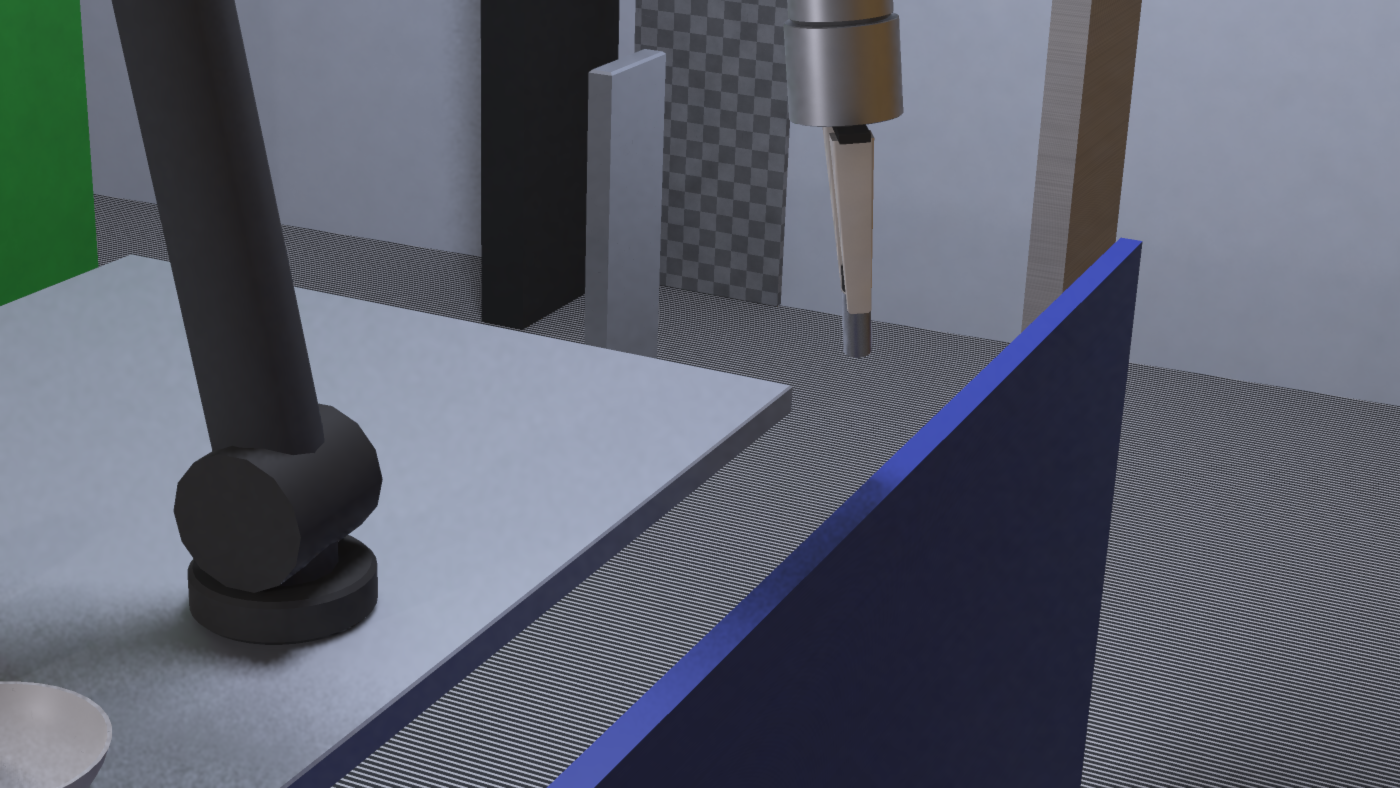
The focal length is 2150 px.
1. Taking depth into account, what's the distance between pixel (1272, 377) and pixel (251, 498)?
It's about 3.02 m.
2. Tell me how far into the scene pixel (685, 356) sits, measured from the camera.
About 4.24 m from the camera.
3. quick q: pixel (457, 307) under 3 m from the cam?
No
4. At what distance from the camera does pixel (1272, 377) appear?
About 4.20 m from the camera.
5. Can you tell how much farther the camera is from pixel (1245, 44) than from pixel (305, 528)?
2.47 m more distance.
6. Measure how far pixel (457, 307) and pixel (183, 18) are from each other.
Just about 3.01 m.
